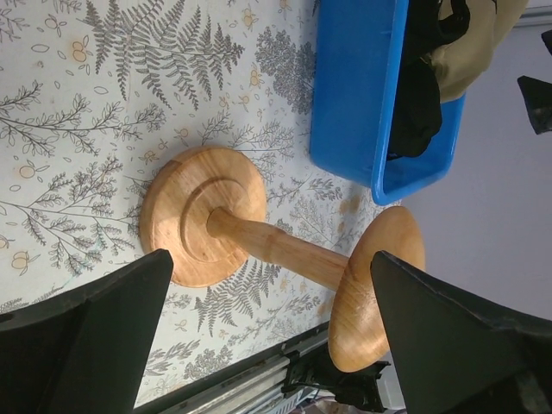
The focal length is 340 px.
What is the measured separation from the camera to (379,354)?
22.2cm

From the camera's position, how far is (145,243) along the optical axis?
31.3cm

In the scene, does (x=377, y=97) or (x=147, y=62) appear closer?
(x=147, y=62)

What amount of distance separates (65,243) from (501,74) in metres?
0.883

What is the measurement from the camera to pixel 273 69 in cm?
39.6

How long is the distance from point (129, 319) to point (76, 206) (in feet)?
0.672

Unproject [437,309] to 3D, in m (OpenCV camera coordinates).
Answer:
(0.042, 0.026, 0.088)

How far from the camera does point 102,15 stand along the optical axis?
0.251 metres

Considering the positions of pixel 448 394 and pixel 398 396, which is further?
pixel 398 396

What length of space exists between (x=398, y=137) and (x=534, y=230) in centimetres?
47.1

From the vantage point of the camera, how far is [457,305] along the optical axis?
8.3 cm

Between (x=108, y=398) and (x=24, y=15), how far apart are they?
250mm

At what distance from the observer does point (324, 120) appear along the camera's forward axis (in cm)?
45.1

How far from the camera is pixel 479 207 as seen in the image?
766 mm

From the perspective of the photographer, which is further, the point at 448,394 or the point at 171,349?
the point at 171,349

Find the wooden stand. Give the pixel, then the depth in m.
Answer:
(259,241), 0.297 m

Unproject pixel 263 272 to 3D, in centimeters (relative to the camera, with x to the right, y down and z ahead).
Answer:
(-2.1, 8.7, 47.8)

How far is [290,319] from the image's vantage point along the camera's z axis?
0.566 meters
